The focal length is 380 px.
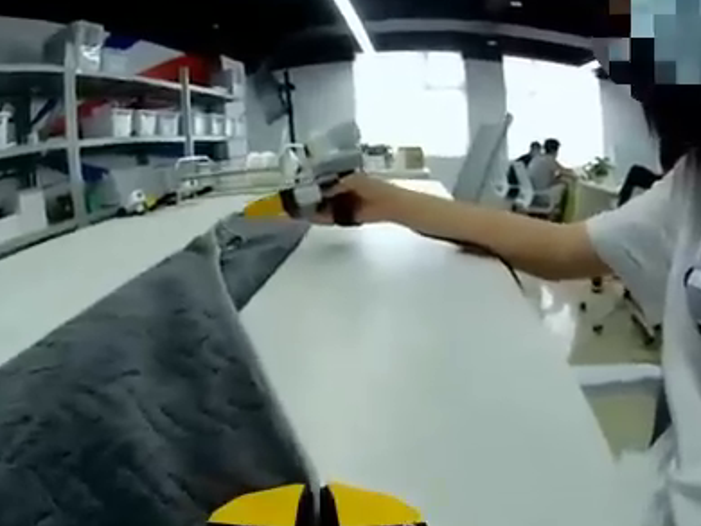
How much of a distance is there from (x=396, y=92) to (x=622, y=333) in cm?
512.9

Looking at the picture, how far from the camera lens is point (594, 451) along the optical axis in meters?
0.136

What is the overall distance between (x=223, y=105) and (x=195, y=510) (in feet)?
17.804

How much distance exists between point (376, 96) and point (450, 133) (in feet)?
4.375

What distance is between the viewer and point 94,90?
2.485 m

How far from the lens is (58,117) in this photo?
7.546ft

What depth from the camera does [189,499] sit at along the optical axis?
122 millimetres

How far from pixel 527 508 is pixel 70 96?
289.7cm

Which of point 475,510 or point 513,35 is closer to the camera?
point 475,510

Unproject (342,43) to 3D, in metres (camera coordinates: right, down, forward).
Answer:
(-0.046, -3.712, 5.670)

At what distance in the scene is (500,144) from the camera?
88.5 centimetres

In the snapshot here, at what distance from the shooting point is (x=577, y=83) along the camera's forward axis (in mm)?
4974

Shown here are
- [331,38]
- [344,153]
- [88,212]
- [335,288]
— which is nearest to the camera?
[335,288]

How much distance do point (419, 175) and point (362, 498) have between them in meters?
3.708

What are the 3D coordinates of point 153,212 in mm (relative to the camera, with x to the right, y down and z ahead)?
(-696, -200, 1234)

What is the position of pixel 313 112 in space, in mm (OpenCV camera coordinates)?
(-577, -2608, 6184)

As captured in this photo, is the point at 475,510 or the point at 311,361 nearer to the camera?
the point at 475,510

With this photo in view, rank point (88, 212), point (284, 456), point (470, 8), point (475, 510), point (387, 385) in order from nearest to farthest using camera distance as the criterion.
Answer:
1. point (475, 510)
2. point (284, 456)
3. point (387, 385)
4. point (88, 212)
5. point (470, 8)

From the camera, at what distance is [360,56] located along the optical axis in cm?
577.3

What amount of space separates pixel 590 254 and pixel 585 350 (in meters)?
1.741

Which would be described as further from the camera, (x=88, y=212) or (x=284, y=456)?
(x=88, y=212)

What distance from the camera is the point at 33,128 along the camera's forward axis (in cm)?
208.4

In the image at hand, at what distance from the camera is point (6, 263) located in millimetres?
705
